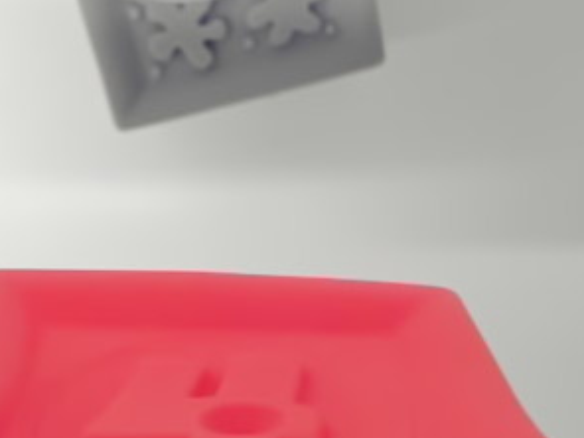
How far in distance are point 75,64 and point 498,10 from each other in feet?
0.335

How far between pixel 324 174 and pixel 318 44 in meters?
0.060

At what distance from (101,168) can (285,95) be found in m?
0.049

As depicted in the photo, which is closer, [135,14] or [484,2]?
[135,14]

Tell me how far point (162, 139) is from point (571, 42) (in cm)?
10.1

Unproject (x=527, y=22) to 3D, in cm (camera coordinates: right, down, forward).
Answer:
(5.6, -4.7, 24.7)

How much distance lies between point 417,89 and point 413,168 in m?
0.020

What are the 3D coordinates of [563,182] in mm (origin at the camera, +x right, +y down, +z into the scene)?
(68, -9, 257)

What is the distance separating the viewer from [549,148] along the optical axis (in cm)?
25.5

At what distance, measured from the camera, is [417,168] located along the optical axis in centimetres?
25.4

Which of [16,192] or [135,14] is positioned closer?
[135,14]

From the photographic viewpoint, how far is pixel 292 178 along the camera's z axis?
25.3 centimetres

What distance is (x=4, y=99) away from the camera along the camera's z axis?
0.245 m

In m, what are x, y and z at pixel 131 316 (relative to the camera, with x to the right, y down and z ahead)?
(-0.016, 0.010, 0.100)

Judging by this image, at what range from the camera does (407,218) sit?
0.843 feet

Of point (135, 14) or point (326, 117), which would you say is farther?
point (326, 117)

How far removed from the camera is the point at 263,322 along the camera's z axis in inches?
4.02

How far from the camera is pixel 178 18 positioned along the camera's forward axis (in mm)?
195

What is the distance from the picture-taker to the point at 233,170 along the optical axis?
25.2 cm

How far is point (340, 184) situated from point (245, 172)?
0.079 ft

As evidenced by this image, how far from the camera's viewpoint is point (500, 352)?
0.876 ft
